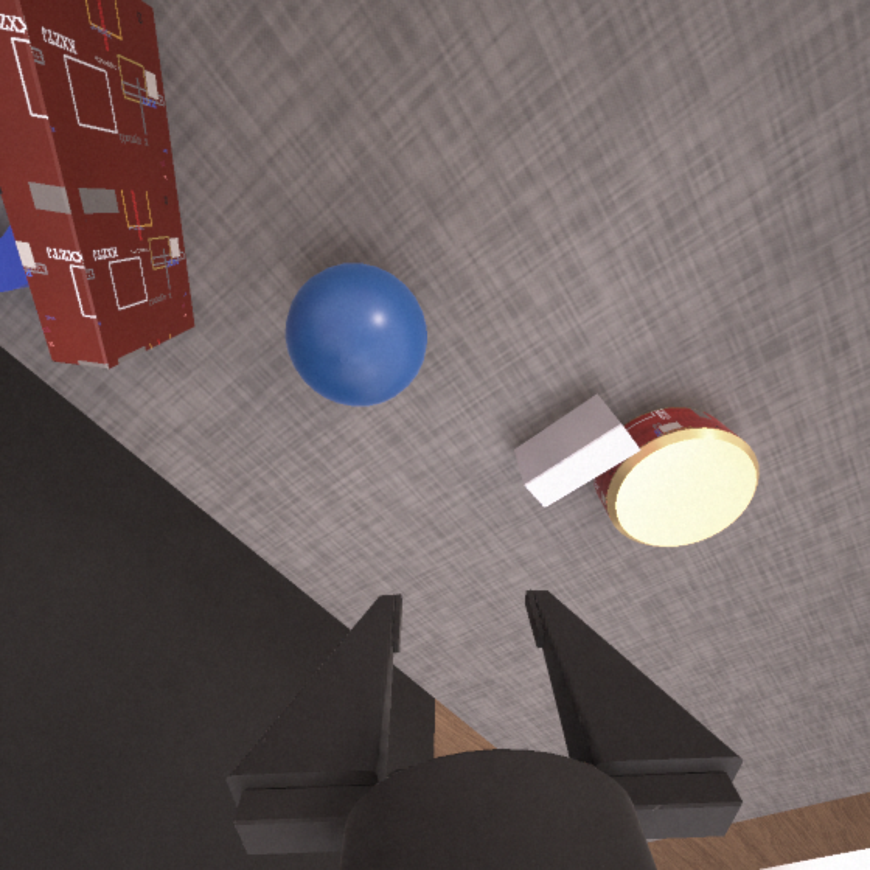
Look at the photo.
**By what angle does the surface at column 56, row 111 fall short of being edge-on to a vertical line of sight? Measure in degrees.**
0

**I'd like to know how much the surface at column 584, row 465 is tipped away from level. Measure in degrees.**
0

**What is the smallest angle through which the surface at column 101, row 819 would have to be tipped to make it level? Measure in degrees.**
90

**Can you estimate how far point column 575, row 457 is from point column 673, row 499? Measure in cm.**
7.0

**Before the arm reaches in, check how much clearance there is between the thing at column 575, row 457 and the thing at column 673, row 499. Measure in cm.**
0.6

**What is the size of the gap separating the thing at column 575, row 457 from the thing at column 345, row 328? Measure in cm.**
8.6

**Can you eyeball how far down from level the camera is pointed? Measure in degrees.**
61

